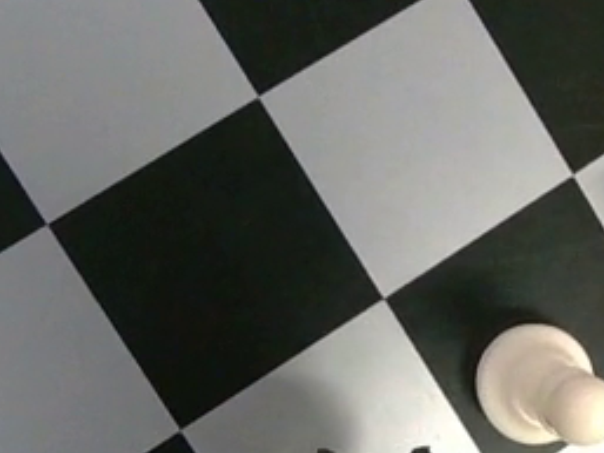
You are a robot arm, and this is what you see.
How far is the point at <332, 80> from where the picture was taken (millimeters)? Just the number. 122
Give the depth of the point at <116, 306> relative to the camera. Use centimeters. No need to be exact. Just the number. 12
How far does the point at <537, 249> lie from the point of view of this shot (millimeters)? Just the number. 125
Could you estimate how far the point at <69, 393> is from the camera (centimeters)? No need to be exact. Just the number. 12
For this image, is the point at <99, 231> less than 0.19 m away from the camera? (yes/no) Yes.
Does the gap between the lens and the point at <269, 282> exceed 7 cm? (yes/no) Yes.
